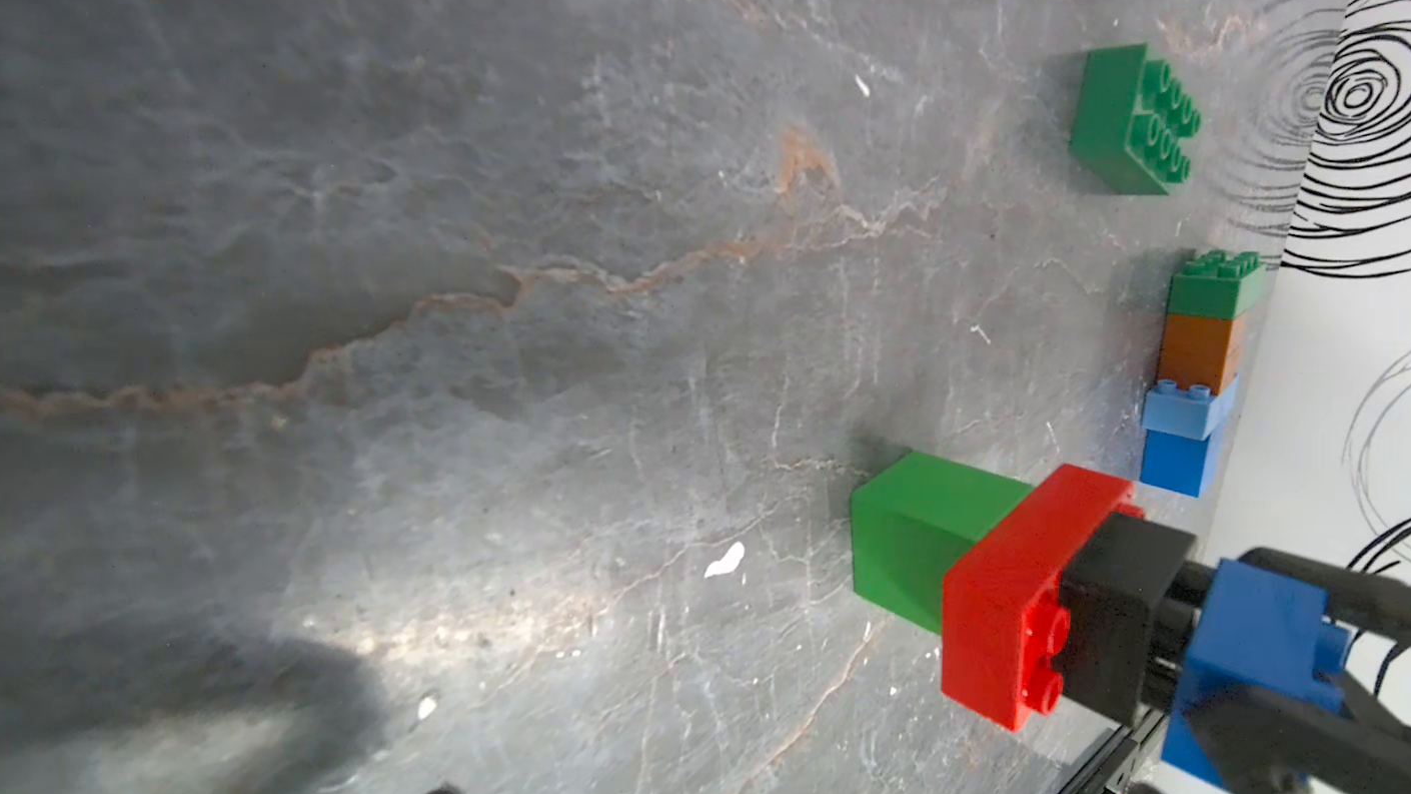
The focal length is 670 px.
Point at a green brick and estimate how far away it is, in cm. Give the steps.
Pixel: (927, 510)
Edges: (872, 602), (959, 464)
Span in the image = sqrt((959 - 872)^2 + (602 - 464)^2) = 163 px
True span ≈ 4.3 cm
Distance from the camera = focal length * true span / span in the image = 670 * 4.3 / 163 = 17.7 cm
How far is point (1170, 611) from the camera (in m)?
0.14
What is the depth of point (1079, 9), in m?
0.22
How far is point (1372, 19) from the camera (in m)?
0.60
